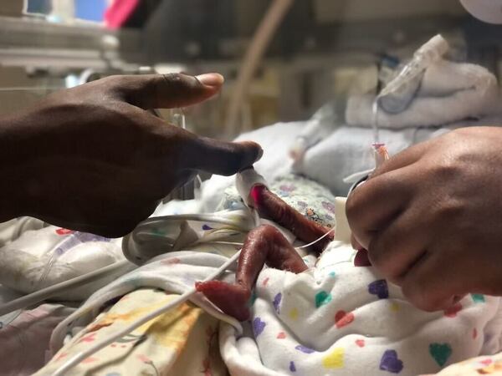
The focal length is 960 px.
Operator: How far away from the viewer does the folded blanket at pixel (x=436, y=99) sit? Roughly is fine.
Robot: I'd say 1.2m.
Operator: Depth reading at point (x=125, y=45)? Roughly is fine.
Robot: The depth is 1.5m.
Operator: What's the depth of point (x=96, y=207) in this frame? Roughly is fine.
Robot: Close to 0.9m.
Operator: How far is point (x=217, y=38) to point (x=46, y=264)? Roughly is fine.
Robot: Around 0.8m.
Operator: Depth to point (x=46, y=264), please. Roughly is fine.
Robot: It's about 0.9m away.
